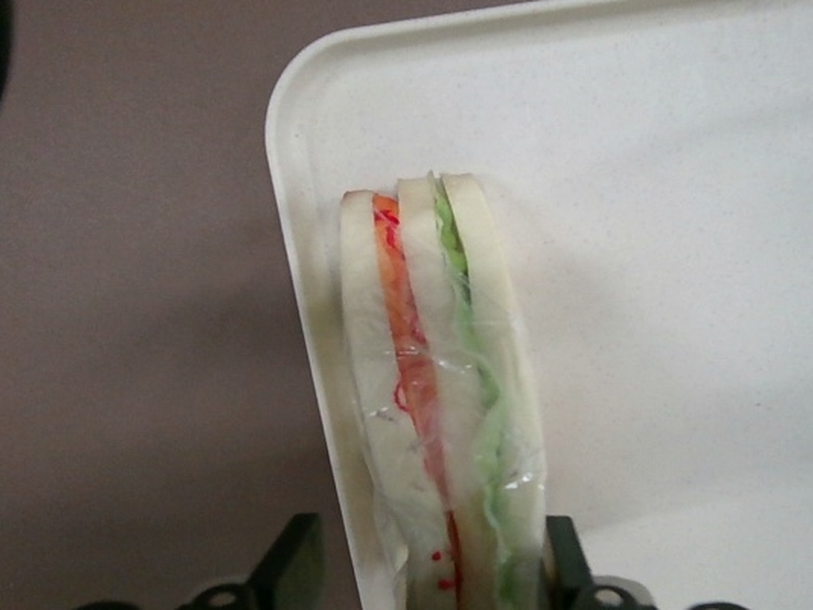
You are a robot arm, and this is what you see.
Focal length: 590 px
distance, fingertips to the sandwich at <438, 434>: 1.4 inches
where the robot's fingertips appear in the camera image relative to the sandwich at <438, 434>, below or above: below
